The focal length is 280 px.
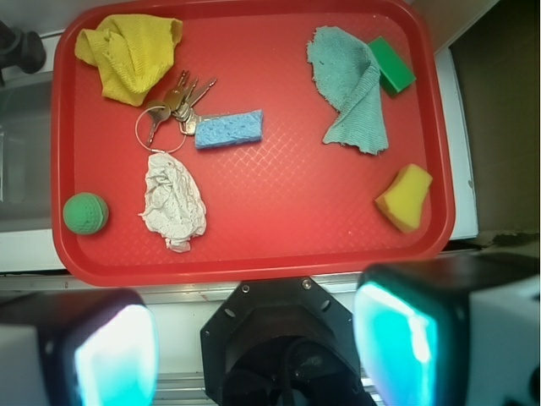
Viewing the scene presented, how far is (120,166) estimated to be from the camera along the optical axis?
300 millimetres

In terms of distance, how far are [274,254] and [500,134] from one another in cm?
27.3

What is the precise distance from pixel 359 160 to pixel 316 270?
0.421ft

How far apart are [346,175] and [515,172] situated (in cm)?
17.3

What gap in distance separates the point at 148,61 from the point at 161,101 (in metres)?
0.042

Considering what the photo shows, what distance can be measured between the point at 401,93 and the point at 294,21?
14.9cm

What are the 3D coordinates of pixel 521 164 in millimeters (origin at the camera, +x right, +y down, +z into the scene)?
(265, -43, 254)

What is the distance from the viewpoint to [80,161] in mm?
301

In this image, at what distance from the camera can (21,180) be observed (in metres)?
0.308

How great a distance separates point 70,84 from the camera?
30.1 centimetres

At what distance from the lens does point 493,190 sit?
0.291 meters

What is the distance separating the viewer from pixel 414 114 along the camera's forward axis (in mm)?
309

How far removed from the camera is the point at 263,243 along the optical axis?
0.297 meters

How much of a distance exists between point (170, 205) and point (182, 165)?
0.147 ft

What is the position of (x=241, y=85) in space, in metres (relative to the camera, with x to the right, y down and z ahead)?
(-0.017, -0.135, 0.306)

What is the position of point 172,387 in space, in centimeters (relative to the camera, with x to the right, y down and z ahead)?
(-9.1, 19.6, 29.1)

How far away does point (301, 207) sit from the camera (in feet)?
0.981

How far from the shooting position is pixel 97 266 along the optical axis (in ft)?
0.948
